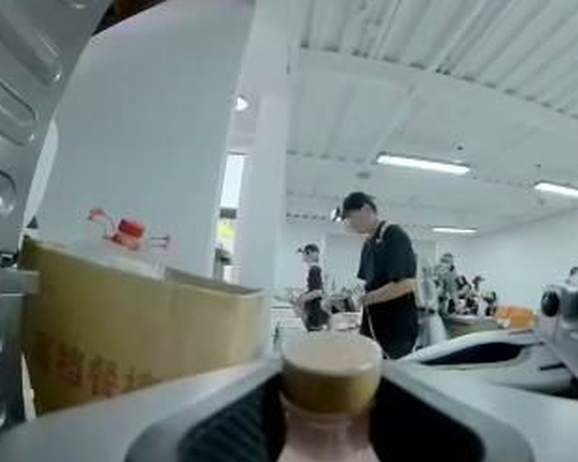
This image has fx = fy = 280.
Estimate how far from the lens the point at (522, 120) is. Report lengths in cm.
195 cm
Find the real distance, not the image one, between the point at (522, 120) and the point at (348, 81). Report lengths in cm.
168 cm
How far does the point at (206, 176) lie from the point of view of this shot in cm?
113 cm
the depth at the point at (511, 221) in cm?
378 cm
What distance is there between the point at (565, 240) and the point at (562, 249) in cm?
16 cm
